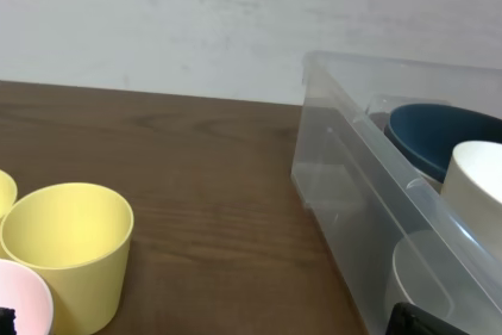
If the image were cropped to keep only x >= width / 2, would the part of the dark blue bowl at (427, 128) be cut out? Answer: no
To move the dark blue bowl at (427, 128) toward the middle of the image, do I slide it left or right? Answer: left
If the goal is to get the yellow cup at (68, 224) nearer the photo's vertical midline, should I tap its left or right side? Answer: left
